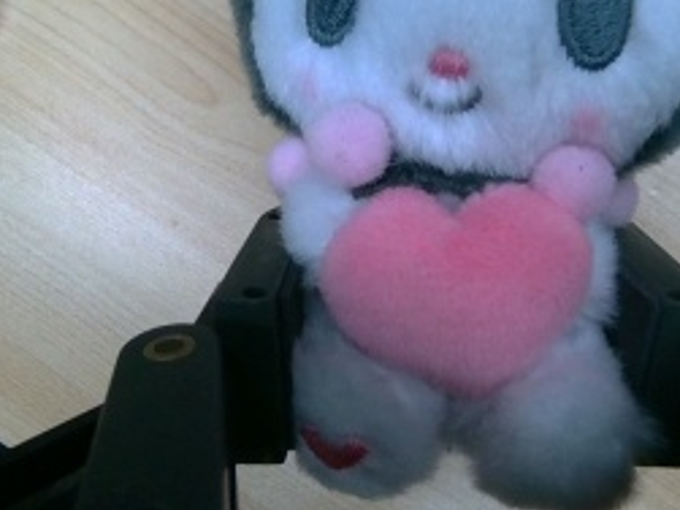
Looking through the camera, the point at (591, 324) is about 8 cm away.
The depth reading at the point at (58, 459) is 7 cm.
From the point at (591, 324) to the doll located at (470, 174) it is 3 cm.
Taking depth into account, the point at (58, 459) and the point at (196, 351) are 2 cm apart.
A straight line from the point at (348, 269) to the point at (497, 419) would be 3 cm long.
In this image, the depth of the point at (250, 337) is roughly 8 cm.
